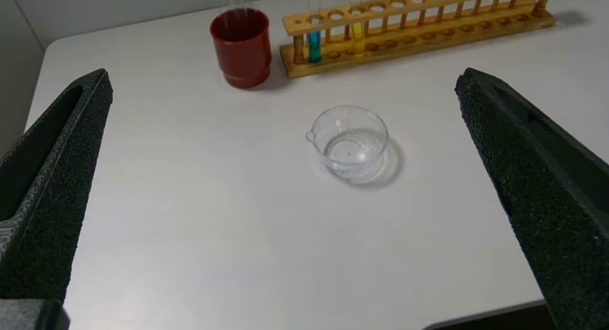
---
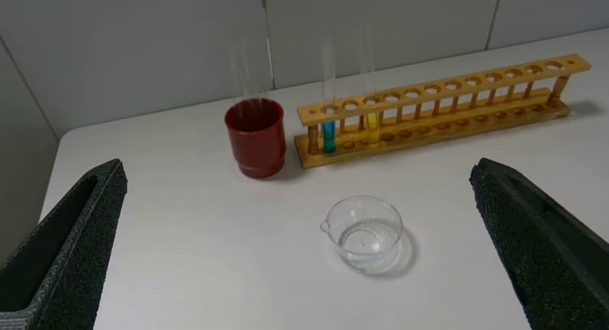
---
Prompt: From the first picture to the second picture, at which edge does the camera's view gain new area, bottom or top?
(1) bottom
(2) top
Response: (2)

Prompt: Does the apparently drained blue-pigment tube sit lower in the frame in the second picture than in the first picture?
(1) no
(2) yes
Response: (2)

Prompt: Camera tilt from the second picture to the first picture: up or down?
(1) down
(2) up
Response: (1)

